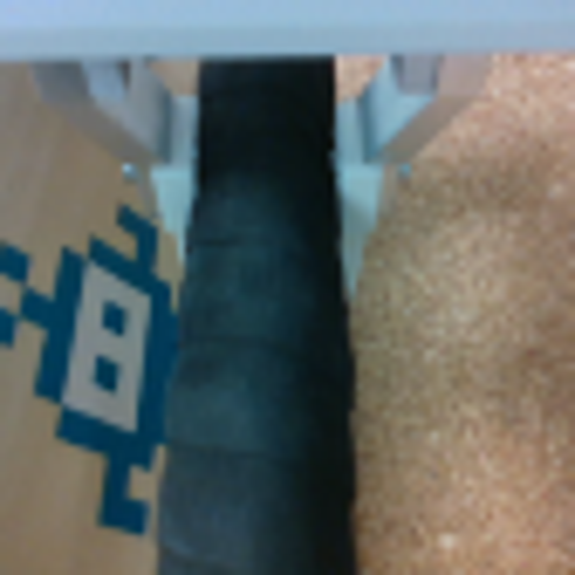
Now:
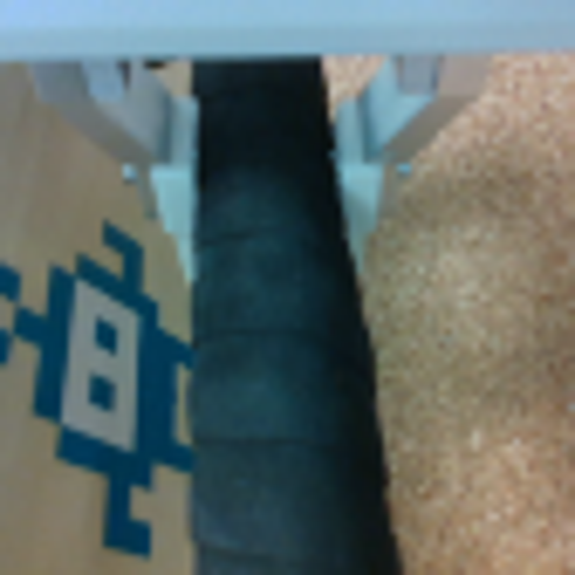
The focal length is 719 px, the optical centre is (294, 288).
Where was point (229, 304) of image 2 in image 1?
moved
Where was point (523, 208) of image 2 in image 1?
out of view
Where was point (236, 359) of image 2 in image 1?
moved
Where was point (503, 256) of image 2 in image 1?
out of view
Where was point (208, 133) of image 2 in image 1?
moved
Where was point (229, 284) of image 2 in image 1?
moved
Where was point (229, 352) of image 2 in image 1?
moved
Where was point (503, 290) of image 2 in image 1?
out of view
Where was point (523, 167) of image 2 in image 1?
out of view
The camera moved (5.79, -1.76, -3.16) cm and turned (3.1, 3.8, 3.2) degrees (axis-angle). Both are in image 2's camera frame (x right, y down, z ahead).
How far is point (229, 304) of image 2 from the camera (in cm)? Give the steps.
Same point in image 1: it moved, so can't triangulate
Depth ≈ 13.0 cm
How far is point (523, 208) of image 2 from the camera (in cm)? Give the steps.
Same point in image 1: out of view, so can't triangulate
Depth ≈ 28.7 cm
